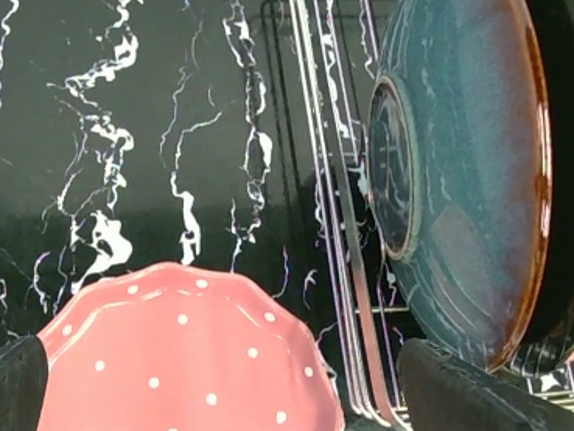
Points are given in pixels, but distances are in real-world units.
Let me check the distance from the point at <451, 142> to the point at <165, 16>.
approximately 0.297 m

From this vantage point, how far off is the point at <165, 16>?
approximately 0.469 m

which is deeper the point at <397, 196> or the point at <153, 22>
the point at <153, 22>

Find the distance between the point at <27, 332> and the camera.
approximately 0.360 m

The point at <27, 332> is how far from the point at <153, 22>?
approximately 0.248 m

